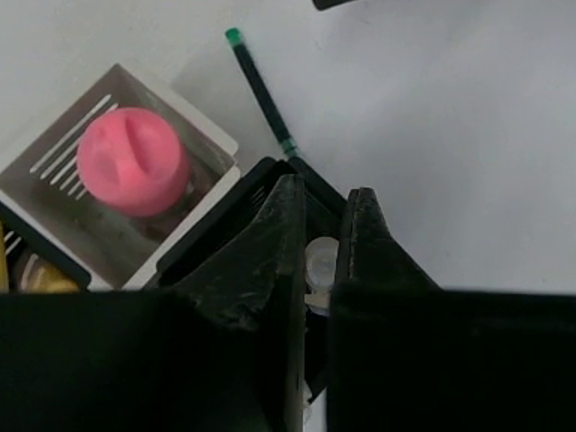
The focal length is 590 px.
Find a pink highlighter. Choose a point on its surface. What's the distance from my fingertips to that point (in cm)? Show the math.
Where the fingertips would meet: pixel (329, 197), depth ≈ 14.9 cm
Pink highlighter: pixel (132, 159), depth ≈ 23.2 cm
Forward = object depth - fingertip depth = 23.2 - 14.9 = 8.3 cm
Right of the fingertips ≈ -8.1 cm
Down from the fingertips ≈ -0.5 cm
Distance = √(forward² + right² + down²) = √(8.3² + (-8.1)² + (-0.5)²) = 11.6 cm
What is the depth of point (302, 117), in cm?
38.3
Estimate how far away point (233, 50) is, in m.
0.390
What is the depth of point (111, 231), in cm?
33.1
